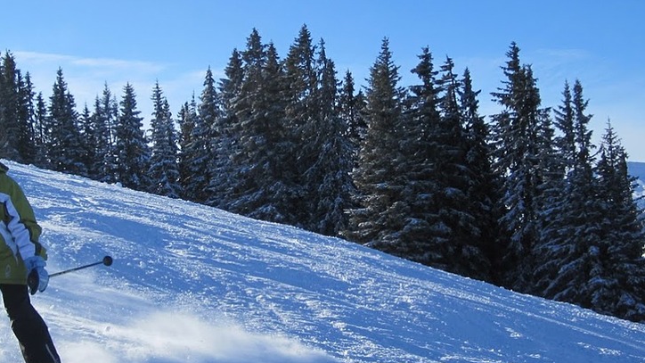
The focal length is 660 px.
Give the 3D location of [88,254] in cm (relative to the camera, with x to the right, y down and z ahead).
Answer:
(-320, 100, 872)

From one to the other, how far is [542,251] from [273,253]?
26.8m

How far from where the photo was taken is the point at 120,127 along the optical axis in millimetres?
54700

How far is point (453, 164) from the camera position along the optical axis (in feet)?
116

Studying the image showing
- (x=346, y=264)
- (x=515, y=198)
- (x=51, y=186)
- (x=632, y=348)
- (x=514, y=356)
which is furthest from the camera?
(x=515, y=198)

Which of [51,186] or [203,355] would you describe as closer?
[203,355]

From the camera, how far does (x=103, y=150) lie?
2162 inches

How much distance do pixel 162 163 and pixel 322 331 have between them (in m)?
44.2

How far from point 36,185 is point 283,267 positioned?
6.30 metres

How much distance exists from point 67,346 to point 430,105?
3175cm

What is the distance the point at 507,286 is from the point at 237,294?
31208 millimetres

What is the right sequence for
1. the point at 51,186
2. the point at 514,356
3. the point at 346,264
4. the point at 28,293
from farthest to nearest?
1. the point at 51,186
2. the point at 346,264
3. the point at 514,356
4. the point at 28,293

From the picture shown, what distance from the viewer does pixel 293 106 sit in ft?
137

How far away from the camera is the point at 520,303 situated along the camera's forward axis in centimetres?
1036

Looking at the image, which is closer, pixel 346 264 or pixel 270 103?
pixel 346 264

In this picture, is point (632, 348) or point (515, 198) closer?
point (632, 348)

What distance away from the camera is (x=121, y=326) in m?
6.05

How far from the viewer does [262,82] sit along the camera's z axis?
41.2 m

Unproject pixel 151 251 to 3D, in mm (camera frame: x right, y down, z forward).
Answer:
(-2487, 1023, 9356)

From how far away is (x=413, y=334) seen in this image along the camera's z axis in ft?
23.7

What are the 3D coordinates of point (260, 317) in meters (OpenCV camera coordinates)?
(-0.67, 1.45, 6.96)

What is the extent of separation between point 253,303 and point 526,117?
110 feet

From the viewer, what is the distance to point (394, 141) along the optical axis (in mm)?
33387
